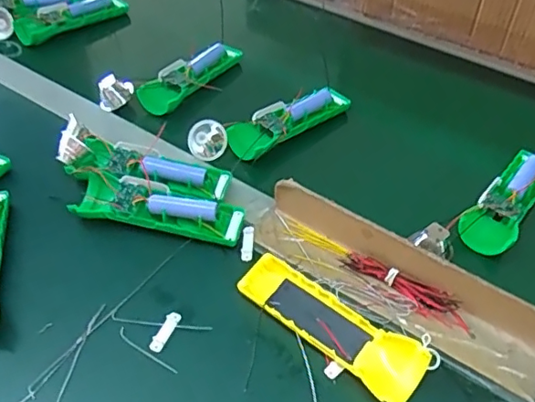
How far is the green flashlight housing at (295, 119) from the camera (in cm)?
65.2
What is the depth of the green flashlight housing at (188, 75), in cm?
72.0
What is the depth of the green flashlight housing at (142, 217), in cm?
53.9
